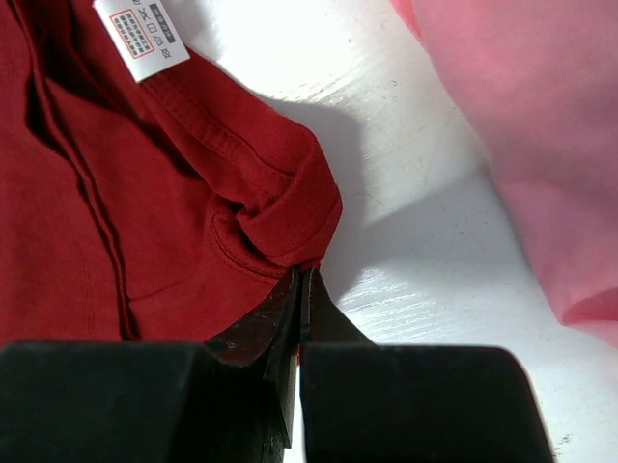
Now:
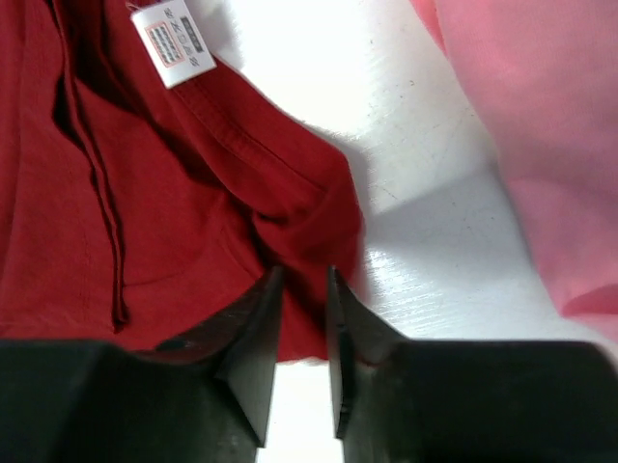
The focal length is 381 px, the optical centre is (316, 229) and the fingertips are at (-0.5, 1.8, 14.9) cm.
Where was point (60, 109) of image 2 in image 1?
[34, 115]
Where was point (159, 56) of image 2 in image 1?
[127, 47]
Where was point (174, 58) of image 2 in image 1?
[143, 49]
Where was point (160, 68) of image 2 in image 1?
[128, 60]
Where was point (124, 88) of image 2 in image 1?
[100, 85]
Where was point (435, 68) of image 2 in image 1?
[418, 67]
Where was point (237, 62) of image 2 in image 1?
[213, 52]
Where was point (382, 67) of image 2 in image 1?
[363, 67]
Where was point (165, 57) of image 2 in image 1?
[133, 48]
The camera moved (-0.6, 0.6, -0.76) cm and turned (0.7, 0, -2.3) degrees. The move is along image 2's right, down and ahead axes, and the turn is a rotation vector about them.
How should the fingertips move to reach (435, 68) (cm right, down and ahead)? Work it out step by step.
In image 1: (418, 67)
Lens distortion: small, but the parallax is too slight for a reliable depth
Depth ~ 13.0 cm
Right of the camera = (x - centre x) * depth / focal length = (435 - 316) * 13.0 / 381 = 4.1 cm
Down from the camera = (y - centre y) * depth / focal length = (68 - 229) * 13.0 / 381 = -5.5 cm
From the fingertips = (right, down, depth) - fingertips = (4.1, -5.5, 13.0) - (-0.5, 1.8, 14.9) = (4.6, -7.3, -1.9) cm
Would closing now pinch that exact spot? no
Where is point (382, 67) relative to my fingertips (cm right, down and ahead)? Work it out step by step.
In image 1: (363, 67)
Lens distortion: small
Without the rotation = (363, 67) rotated by (-0.7, 0, 2.3) degrees = (369, 74)
Shift in x = 369 - 382 = -13 px
Pixels from centre = 369 - 316 = 53 px
Depth = (focal length * move right - pixels from centre * move ahead) / shift = (381 * (-0.6) - 53 * (-0.76)) / (-13) = (-228.6 - (-40.28)) / (-13) = -188.32 / (-13) = 14.5 cm
Right of the camera = (x - centre x) * depth / focal length = (382 - 316) * 14.5 / 381 = 2.5 cm
Down from the camera = (y - centre y) * depth / focal length = (67 - 229) * 14.5 / 381 = -6.2 cm
From the fingertips = (right, down, depth) - fingertips = (2.5, -6.2, 14.5) - (-0.5, 1.8, 14.9) = (3.0, -8.0, -0.4) cm
Would closing now pinch that exact spot? no
